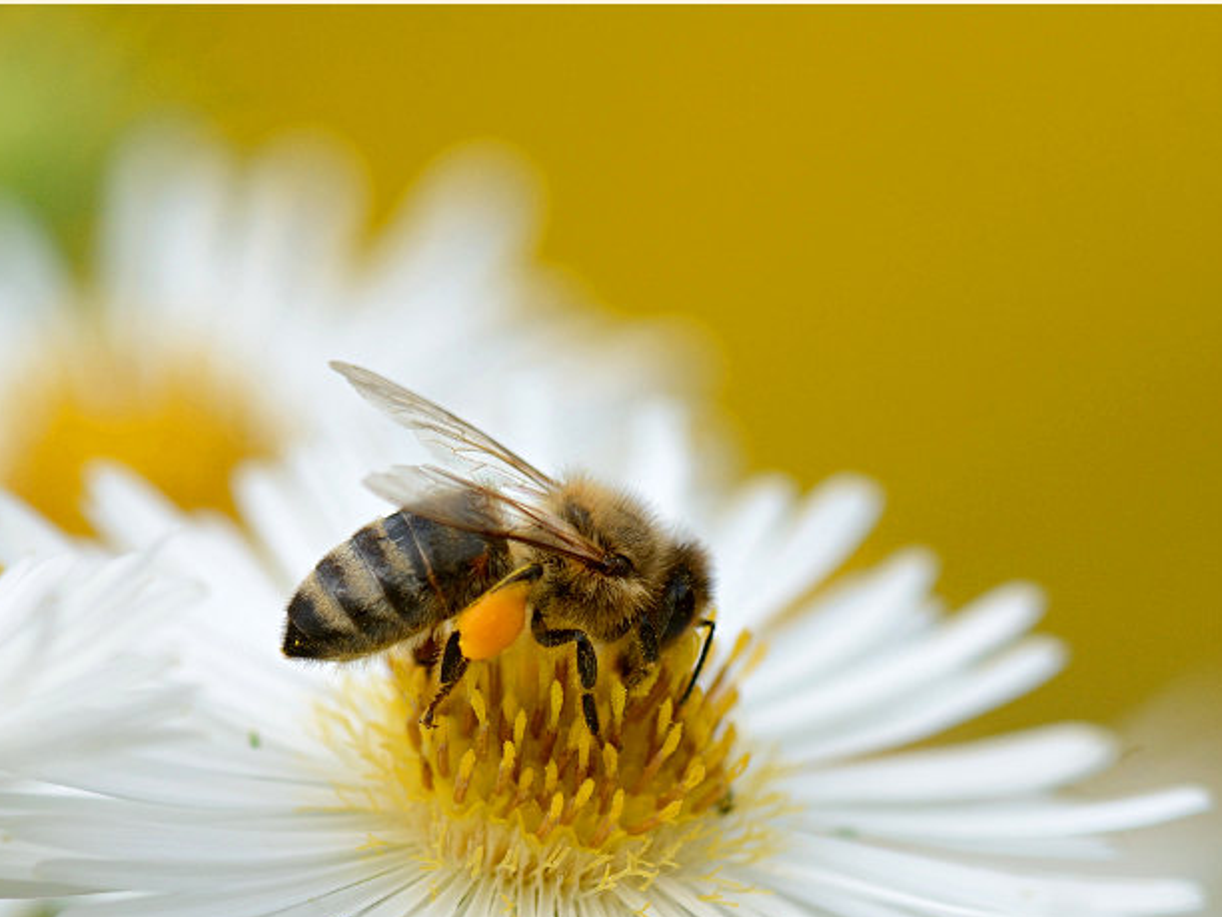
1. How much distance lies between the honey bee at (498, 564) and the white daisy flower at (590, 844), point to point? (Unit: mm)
I'd say 9 mm.
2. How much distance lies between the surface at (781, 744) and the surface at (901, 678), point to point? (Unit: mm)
I'd say 5 mm.
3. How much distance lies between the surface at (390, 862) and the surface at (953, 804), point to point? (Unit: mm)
I'd say 20 mm.
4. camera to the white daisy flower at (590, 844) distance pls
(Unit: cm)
It's 9.0 cm away.
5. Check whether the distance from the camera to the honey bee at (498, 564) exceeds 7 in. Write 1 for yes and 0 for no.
0
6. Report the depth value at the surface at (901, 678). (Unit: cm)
Roughly 10.1 cm from the viewpoint.
